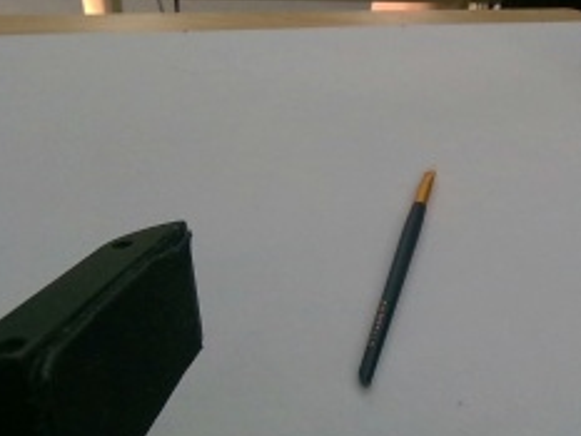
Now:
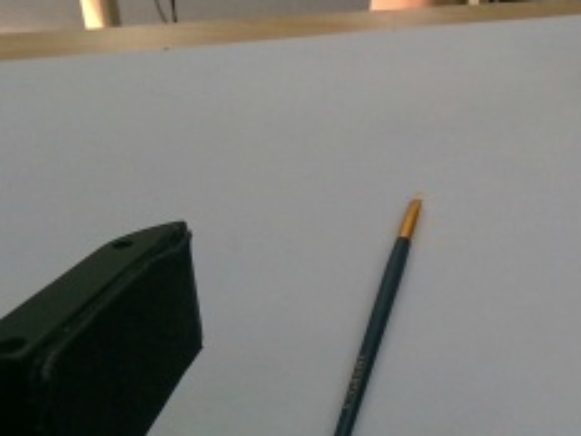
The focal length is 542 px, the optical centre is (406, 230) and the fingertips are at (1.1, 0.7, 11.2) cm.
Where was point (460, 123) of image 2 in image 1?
[467, 109]
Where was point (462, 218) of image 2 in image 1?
[473, 192]
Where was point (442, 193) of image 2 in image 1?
[452, 170]
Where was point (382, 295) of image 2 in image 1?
[400, 255]
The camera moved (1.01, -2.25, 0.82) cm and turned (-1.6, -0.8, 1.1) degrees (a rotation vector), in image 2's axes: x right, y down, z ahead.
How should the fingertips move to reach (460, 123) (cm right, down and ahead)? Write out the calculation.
Same point in image 1: (467, 109)
Lens distortion: small
With the camera's turn undone = (467, 109) rotated by (1.6, 0.8, -1.1) degrees = (473, 92)
Shift in y = 92 − 123 = -31 px
Pixels from centre = 92 − 230 = -138 px
Depth = (focal length × move down − pixels from centre × move ahead) / shift = (542 × (-2.25) − (-138) × 0.82) / (-31) = (-1219.5 − (-113.16)) / (-31) = -1106.34 / (-31) = 35.7 cm
Right of the camera = (x − centre x) × depth / focal length = (460 − 406) × 35.7 / 542 = 3.6 cm
Down from the camera = (y − centre y) × depth / focal length = (123 − 230) × 35.7 / 542 = -7.0 cm
From the fingertips = (right, down, depth) − fingertips = (3.6, -7.0, 35.7) − (1.1, 0.7, 11.2) = (2.5, -7.7, 24.5) cm
Between the fingers? no
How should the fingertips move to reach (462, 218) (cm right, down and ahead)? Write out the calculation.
Same point in image 1: (473, 192)
Lens distortion: small
With the camera's turn undone = (473, 192) rotated by (1.6, 0.8, -1.1) degrees = (480, 175)
Shift in y = 175 − 218 = -43 px
Pixels from centre = 175 − 230 = -55 px
Depth = (focal length × move down − pixels from centre × move ahead) / shift = (542 × (-2.25) − (-55) × 0.82) / (-43) = (-1219.5 − (-45.1)) / (-43) = -1174.4 / (-43) = 27.3 cm
Right of the camera = (x − centre x) × depth / focal length = (462 − 406) × 27.3 / 542 = 2.8 cm
Down from the camera = (y − centre y) × depth / focal length = (218 − 230) × 27.3 / 542 = -0.6 cm
From the fingertips = (right, down, depth) − fingertips = (2.8, -0.6, 27.3) − (1.1, 0.7, 11.2) = (1.7, -1.3, 16.1) cm
Between the fingers? no
